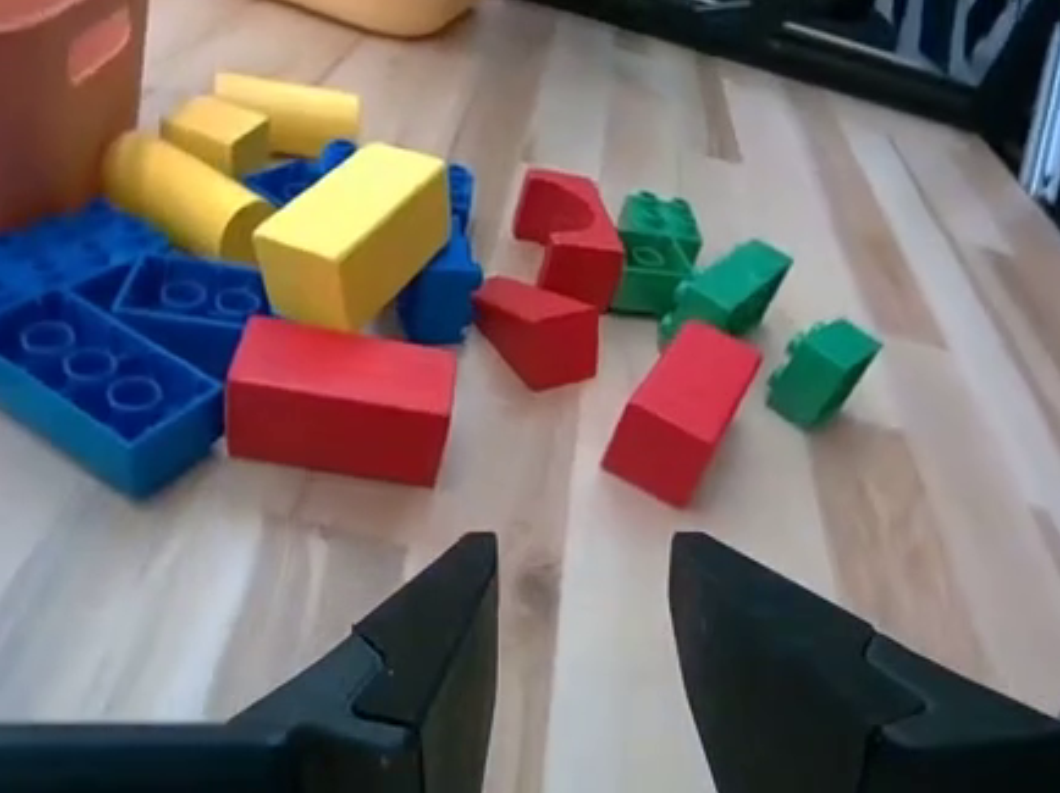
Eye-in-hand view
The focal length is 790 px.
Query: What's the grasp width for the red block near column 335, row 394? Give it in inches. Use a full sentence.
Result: To fit around the red block near column 335, row 394, the fingers should spread 1.5in.
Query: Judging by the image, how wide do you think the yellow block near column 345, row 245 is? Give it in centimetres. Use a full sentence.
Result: The yellow block near column 345, row 245 is approximately 3.8cm in width.
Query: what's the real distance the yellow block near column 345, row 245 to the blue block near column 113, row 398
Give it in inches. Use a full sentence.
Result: Between the yellow block near column 345, row 245 and the blue block near column 113, row 398, the distance is 2.9in.
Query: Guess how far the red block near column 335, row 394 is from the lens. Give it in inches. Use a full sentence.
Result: The distance between the lens and the red block near column 335, row 394 is 8.3in.
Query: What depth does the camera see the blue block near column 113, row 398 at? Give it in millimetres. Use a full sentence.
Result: From where the picture was taken, the blue block near column 113, row 398 is about 206mm away.
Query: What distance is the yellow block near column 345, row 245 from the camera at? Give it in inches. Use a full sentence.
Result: Looking through the camera, the yellow block near column 345, row 245 is about 8.6in away.
